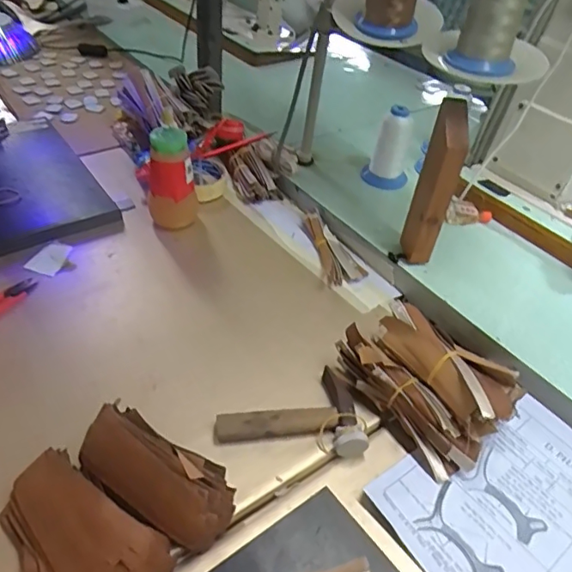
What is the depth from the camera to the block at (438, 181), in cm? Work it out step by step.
Edges: (462, 99), (413, 264)
Actual span across the line of sight ~ 19.7 cm
Apparent span = sqrt((462 - 413)**2 + (264 - 99)**2) = 172 px
Focal length ~ 530 px
Depth = focal length * actual span / apparent span = 530 * 19.7 / 172 = 60.7 cm
